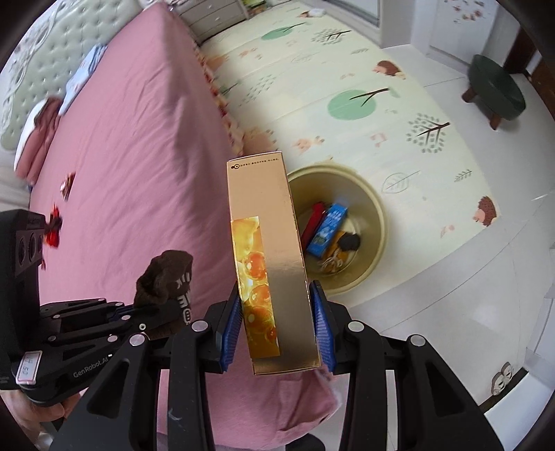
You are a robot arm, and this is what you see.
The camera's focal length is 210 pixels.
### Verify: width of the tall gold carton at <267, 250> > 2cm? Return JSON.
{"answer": true}

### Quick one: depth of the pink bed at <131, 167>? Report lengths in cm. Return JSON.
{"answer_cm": 27.7}

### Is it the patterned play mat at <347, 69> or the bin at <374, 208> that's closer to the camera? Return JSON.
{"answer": "bin"}

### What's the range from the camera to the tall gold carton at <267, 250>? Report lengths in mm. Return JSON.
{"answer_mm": 108}

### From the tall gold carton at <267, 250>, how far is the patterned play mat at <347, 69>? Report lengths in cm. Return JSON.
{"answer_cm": 98.8}

